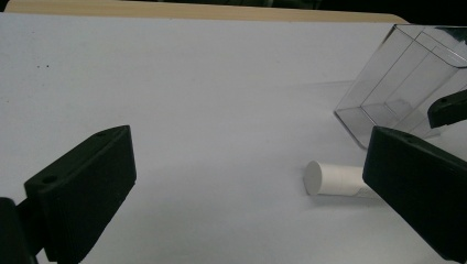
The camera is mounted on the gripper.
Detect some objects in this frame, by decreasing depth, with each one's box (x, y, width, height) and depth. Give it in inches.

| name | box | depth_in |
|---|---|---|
| clear plastic container | [335, 24, 132, 124] | 7.1 |
| white cylinder | [304, 161, 76, 37] | 7.0 |

